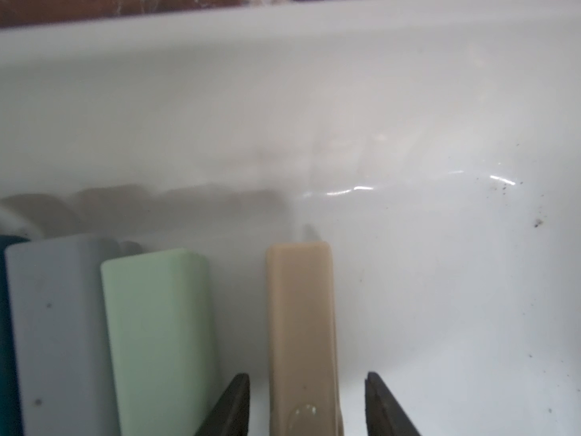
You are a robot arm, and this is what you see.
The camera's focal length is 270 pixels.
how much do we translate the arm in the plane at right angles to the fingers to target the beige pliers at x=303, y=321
1 mm left and 27 mm up
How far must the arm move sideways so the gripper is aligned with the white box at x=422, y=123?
50 mm right
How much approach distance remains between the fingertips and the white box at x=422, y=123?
~60 mm
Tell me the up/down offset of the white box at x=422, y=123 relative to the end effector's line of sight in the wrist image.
77 mm up
